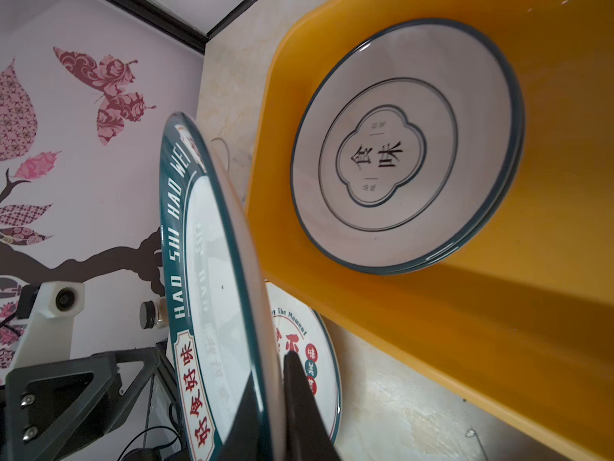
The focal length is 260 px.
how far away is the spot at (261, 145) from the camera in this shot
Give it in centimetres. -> Approx. 28.5 cm
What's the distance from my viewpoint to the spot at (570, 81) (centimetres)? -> Approx. 17.9 cm
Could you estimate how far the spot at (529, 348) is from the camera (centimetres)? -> Approx. 18.2 cm
